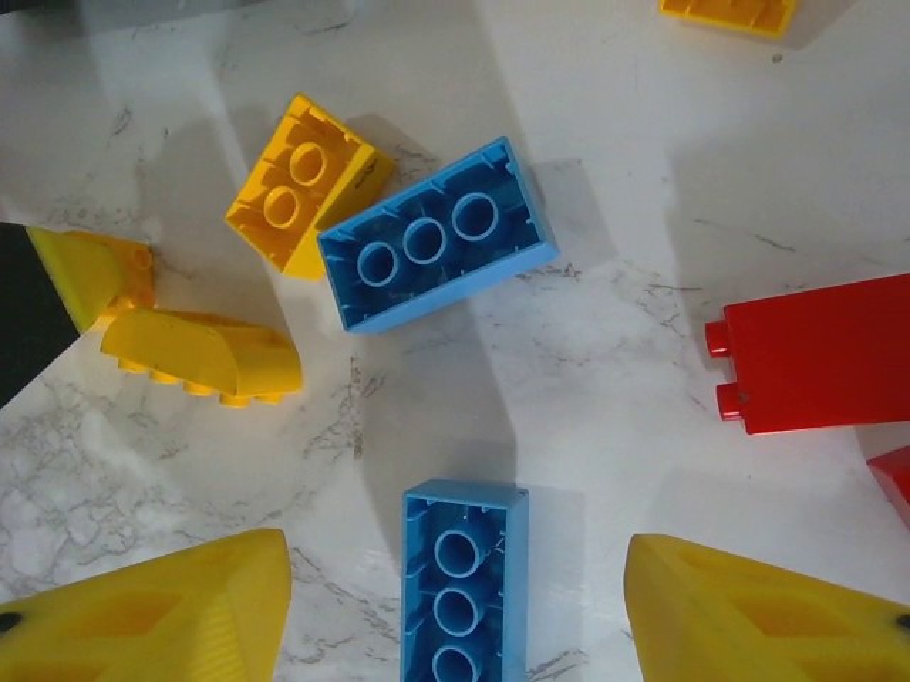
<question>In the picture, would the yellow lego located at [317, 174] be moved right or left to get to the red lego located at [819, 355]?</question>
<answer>right</answer>
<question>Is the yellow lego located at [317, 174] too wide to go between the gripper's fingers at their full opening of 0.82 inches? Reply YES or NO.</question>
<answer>YES</answer>
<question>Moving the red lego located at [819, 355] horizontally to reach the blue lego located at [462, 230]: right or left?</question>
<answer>left</answer>
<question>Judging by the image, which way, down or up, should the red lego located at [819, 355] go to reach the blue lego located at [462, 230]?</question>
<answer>up</answer>
